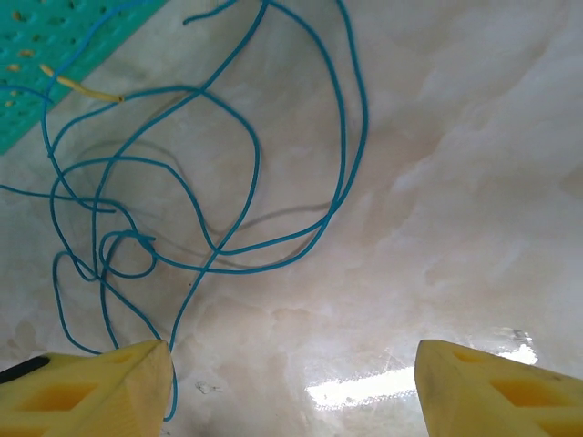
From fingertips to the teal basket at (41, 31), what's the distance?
Roughly 148 millimetres.
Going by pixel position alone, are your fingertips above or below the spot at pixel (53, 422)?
Above.
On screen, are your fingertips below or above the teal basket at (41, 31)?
Below.
